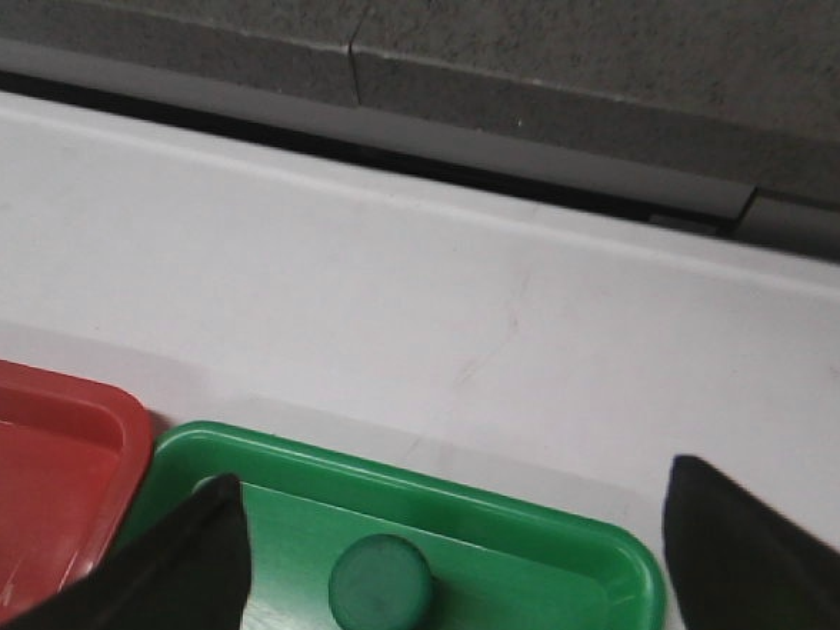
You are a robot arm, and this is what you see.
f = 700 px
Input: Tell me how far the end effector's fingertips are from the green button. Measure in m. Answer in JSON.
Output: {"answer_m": 0.160}
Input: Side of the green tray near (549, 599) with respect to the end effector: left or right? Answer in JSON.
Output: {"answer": "right"}
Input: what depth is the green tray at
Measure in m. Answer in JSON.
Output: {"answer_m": 0.330}
